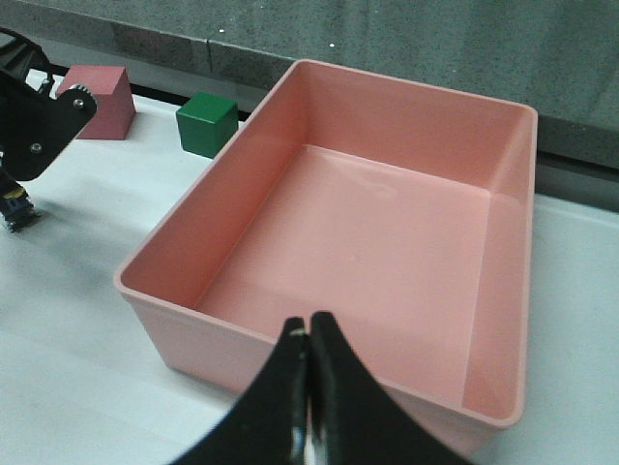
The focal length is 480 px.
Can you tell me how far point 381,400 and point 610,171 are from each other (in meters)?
0.504

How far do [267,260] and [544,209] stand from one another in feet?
0.969

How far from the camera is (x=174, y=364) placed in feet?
1.134

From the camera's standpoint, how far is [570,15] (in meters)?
0.638

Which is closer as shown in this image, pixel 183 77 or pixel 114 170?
pixel 114 170

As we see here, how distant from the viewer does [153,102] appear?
607mm

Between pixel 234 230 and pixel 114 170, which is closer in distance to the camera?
pixel 234 230

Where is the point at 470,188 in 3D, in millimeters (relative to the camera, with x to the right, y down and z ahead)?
(177, -35, 515)

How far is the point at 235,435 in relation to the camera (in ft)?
0.221

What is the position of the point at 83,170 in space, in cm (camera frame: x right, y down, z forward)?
(-23.6, -5.3, 50.9)

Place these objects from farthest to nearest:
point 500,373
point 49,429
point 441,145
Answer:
point 441,145 → point 49,429 → point 500,373

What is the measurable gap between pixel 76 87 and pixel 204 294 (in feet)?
0.603

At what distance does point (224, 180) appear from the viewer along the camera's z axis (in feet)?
1.271

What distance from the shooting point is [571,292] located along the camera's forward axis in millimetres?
426

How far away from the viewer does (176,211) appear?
33.0cm

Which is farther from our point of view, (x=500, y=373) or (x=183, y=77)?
(x=183, y=77)

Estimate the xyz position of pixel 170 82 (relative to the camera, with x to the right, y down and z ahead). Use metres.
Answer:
(-0.167, -0.170, 0.589)

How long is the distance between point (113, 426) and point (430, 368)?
0.230 metres

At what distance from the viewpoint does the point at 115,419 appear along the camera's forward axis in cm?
32.9

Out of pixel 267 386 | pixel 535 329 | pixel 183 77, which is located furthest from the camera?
pixel 183 77

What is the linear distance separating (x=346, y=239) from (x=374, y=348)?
115 mm

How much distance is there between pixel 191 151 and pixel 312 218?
6.68 inches

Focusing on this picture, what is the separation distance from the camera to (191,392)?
1.132ft
